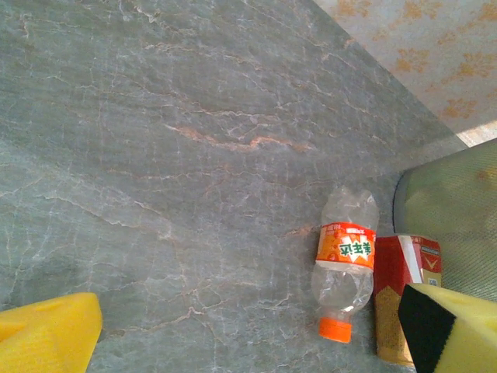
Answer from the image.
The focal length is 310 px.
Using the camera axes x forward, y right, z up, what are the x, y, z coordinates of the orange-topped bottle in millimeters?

298, 96, -86

